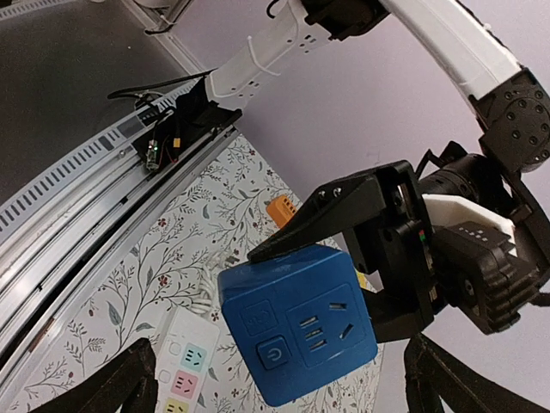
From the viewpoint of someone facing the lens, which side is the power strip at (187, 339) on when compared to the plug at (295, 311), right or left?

right

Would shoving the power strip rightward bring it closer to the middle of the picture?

yes

